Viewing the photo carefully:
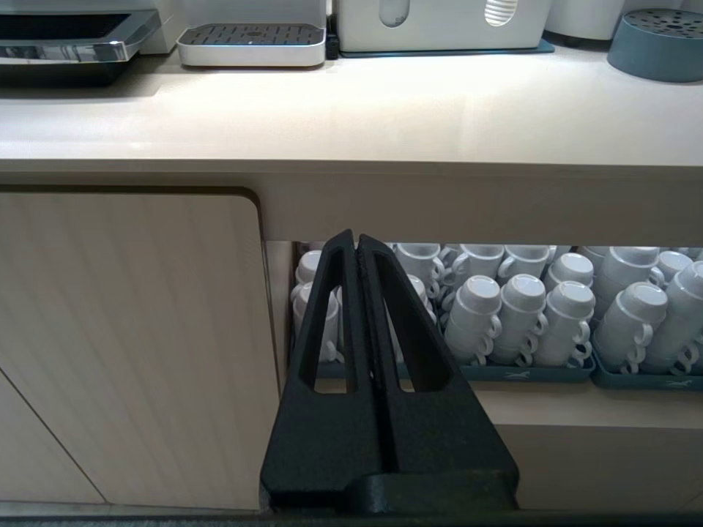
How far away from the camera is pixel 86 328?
1.962ft

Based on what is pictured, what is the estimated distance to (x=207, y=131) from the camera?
483 mm

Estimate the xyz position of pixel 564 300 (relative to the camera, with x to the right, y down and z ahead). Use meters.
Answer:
(0.340, 0.060, 0.799)

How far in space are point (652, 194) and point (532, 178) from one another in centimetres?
12.4

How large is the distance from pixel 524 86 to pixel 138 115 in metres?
0.454

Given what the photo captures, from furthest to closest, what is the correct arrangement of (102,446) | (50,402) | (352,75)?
1. (102,446)
2. (50,402)
3. (352,75)

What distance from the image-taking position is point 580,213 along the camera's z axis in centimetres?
50.4

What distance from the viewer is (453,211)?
0.498 metres

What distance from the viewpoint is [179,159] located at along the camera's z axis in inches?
17.30

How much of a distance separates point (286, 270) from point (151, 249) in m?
0.293

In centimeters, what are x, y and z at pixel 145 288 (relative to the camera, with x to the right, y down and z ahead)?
(-24.4, 2.9, 54.7)

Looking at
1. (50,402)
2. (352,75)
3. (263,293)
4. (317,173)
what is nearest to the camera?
(317,173)

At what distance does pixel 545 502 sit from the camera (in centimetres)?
102.9

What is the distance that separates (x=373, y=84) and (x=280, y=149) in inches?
7.63

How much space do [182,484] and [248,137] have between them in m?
0.778

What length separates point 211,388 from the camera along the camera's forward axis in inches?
27.36

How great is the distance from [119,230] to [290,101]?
0.779ft

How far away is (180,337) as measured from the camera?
24.07 inches

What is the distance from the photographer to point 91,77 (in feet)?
1.822

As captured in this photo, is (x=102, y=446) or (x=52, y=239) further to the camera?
(x=102, y=446)

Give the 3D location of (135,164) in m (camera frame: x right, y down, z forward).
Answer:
(-0.207, -0.095, 0.441)

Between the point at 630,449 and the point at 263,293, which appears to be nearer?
the point at 263,293

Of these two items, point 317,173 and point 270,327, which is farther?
point 270,327
